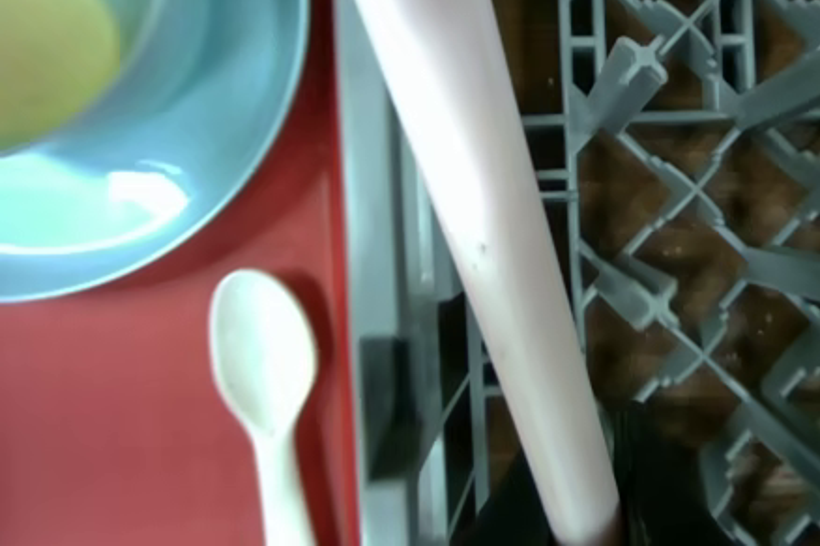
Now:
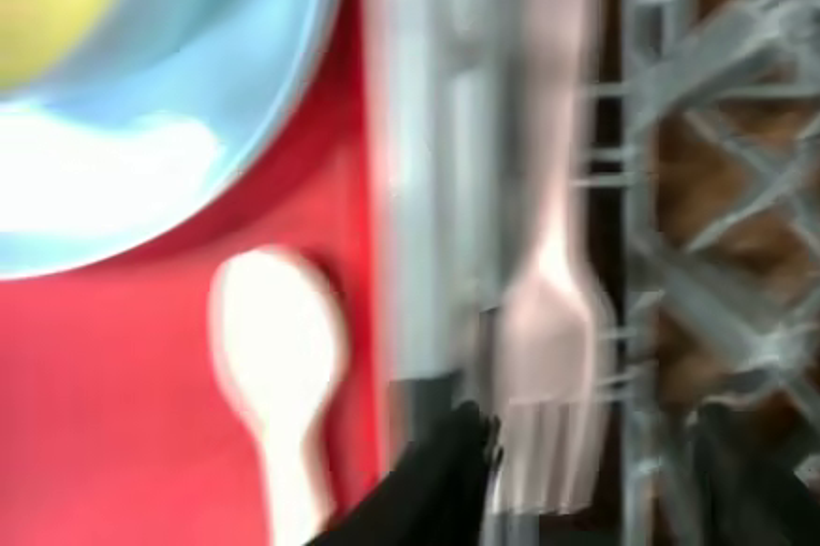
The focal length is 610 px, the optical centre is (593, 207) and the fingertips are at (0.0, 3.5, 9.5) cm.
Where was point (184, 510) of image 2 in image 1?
[180, 516]
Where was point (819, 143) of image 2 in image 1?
[726, 160]
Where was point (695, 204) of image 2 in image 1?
[631, 214]
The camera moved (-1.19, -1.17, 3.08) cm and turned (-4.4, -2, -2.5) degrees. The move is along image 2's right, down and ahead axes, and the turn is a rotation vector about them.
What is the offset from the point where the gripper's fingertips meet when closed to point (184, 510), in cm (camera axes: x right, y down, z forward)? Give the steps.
Match in image 1: (180, 516)
Lens distortion: small
With the camera's turn undone = (180, 516) rotated by (4.4, 2, 2.5) degrees = (212, 437)
Shift in y = 437 − 510 = -73 px
Pixels from centre = 437 − 207 = 230 px
Depth = (focal length × move down − pixels from centre × move ahead) ÷ shift = (610 × (-1.17) − 230 × 3.08) ÷ (-73) = (-713.7 − 708.4) ÷ (-73) = -1422.1 ÷ (-73) = 19.5 cm
Right of the camera ≈ -13.3 cm
Down from the camera ≈ 9.9 cm
From the fingertips = (right, down, depth) − fingertips = (-13.3, 9.9, 19.5) − (0.0, 3.5, 9.5) = (-13.3, 6.4, 10.0) cm
If I closed now, would that point be between the fingertips? no
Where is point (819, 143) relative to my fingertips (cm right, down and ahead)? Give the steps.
Match in image 1: (726, 160)
Lens distortion: small
With the camera's turn undone = (726, 160) rotated by (4.4, 2, 2.5) degrees = (753, 118)
Shift in x = 753 − 819 = -66 px
Pixels from centre = 753 − 593 = 160 px
Depth = (focal length × move right − pixels from centre × move ahead) ÷ shift = (610 × (-1.19) − 160 × 3.08) ÷ (-66) = (-725.9 − 492.8) ÷ (-66) = -1218.7 ÷ (-66) = 18.5 cm
Right of the camera = (x − centre x) × depth ÷ focal length = (819 − 593) × 18.5 ÷ 610 = 6.9 cm
Down from the camera = (y − centre y) × depth ÷ focal length = (143 − 207) × 18.5 ÷ 610 = -1.9 cm
From the fingertips = (right, down, depth) − fingertips = (6.9, -1.9, 18.5) − (0.0, 3.5, 9.5) = (6.9, -5.4, 9.0) cm
If I closed now, would that point be between the fingertips? no
